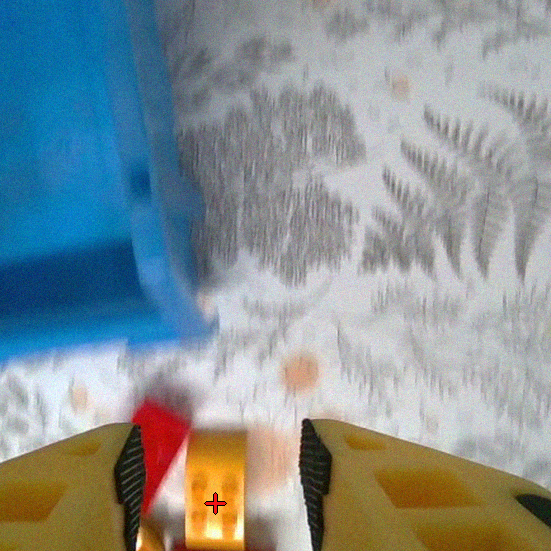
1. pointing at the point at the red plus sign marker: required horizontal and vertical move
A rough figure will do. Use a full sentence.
Pointing the fingers straight at the point at the red plus sign marker calls for a shift of 0.00 meters to the left and 0.16 meters down.
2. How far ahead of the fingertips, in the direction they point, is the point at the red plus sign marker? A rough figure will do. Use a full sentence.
Moving straight along its axis, the tool tip reaches the level of the point at the red plus sign marker after 0.11 meters.
